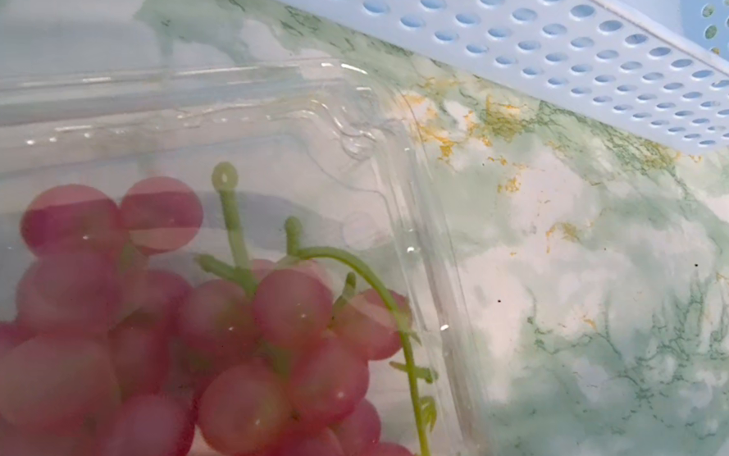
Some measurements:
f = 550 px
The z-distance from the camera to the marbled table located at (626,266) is 27 centimeters.
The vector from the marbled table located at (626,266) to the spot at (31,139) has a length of 24 centimeters.
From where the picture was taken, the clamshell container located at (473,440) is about 21 centimeters away.
